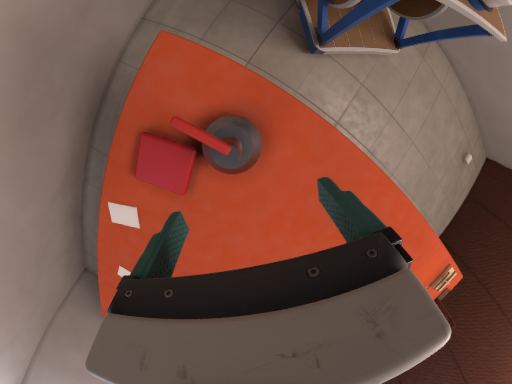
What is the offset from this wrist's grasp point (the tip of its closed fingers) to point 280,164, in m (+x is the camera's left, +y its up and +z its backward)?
(-0.052, 0.063, -0.214)

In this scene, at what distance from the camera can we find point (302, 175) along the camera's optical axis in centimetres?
37.7

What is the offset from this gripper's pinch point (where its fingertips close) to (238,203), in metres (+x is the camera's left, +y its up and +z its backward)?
(0.031, -0.012, -0.246)

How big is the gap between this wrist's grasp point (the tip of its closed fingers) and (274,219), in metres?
0.274

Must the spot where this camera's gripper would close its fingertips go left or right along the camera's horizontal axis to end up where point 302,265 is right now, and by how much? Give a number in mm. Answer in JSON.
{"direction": "right", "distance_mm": 20}

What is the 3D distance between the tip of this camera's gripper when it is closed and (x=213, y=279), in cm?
9.3

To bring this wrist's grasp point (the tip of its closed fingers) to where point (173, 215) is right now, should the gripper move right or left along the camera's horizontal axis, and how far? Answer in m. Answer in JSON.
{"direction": "left", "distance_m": 0.060}

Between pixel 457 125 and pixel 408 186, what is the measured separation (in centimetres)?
82.2

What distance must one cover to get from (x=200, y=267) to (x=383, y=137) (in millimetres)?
1263

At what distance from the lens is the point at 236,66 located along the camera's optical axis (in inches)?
11.29

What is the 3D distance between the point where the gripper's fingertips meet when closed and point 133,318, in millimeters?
115

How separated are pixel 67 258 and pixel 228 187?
1.865 m

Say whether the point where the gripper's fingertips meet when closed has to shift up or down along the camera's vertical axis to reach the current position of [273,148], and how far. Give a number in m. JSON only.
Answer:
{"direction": "up", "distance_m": 0.091}

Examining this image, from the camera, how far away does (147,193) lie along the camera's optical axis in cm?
38.1

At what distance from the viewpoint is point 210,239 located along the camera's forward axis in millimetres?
436

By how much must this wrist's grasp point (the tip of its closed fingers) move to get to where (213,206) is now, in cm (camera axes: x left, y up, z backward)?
(8.3, -1.9, -24.7)

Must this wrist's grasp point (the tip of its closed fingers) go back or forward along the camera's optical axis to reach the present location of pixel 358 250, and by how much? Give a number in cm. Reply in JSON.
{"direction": "back", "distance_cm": 9.5}

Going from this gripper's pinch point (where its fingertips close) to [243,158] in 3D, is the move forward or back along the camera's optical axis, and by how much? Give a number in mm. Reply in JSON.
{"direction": "forward", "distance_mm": 156}

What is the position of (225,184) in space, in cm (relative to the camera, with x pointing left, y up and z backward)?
(6.0, 1.5, -37.9)

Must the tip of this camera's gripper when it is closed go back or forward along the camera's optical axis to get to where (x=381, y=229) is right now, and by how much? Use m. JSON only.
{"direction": "back", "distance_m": 0.076}
